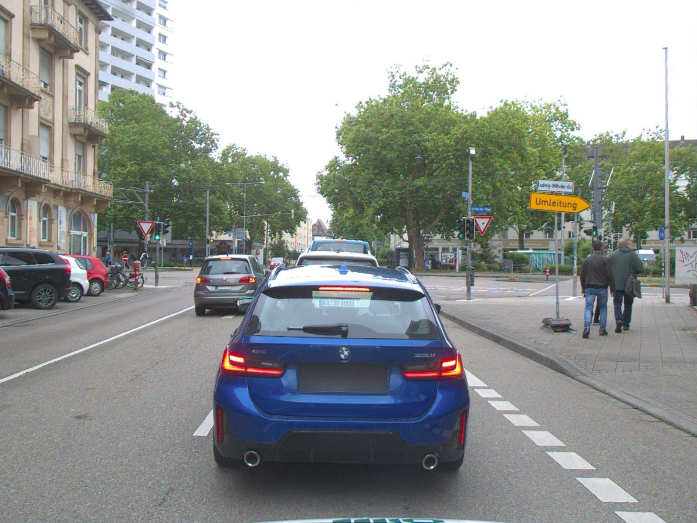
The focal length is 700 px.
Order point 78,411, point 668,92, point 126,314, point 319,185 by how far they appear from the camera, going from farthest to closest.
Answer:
point 319,185 > point 668,92 > point 126,314 > point 78,411

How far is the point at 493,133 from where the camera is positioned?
70252mm

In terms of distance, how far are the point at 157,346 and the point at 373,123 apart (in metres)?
61.1

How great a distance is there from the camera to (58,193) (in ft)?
120

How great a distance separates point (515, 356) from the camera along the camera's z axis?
11631mm

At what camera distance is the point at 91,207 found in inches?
1666

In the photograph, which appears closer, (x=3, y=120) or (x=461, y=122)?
(x=3, y=120)

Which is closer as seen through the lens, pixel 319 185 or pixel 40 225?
pixel 40 225

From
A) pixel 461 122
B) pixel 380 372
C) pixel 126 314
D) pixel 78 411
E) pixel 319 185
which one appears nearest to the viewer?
pixel 380 372

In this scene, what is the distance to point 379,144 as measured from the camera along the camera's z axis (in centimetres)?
6861

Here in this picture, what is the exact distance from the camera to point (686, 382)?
28.6 ft

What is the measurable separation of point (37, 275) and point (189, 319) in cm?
547

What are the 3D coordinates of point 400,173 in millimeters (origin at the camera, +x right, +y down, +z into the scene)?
(5631, -8915, 75026)

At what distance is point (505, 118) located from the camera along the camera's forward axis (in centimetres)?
7545

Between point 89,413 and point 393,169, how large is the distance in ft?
241

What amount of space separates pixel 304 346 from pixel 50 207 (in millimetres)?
35445

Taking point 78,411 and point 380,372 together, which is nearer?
point 380,372

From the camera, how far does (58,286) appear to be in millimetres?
20762

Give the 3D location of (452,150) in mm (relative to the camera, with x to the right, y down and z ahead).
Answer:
(9946, -10112, 66906)

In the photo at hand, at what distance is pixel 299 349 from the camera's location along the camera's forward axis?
429 cm

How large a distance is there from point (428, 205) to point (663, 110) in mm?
49512

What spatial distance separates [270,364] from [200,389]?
403 cm

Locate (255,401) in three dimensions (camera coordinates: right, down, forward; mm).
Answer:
(-566, 813, 4286)
